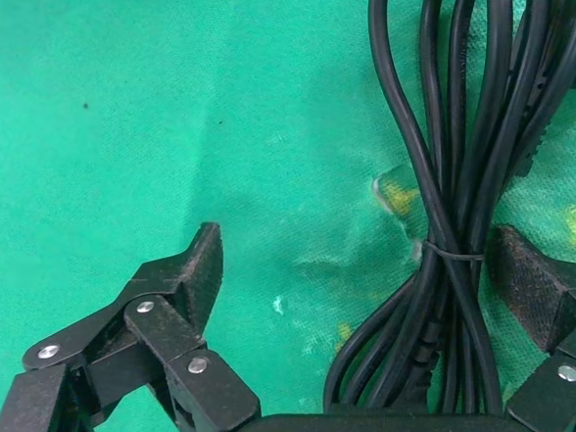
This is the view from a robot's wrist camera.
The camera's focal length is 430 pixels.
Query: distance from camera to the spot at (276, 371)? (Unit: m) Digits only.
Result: 0.184
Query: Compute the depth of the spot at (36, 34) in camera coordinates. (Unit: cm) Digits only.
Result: 21.6
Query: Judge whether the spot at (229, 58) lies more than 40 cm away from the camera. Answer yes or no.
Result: no
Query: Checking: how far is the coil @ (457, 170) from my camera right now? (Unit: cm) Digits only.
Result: 13.2
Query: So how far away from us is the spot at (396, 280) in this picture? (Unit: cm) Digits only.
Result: 15.8
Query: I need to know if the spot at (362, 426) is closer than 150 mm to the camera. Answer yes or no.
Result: yes
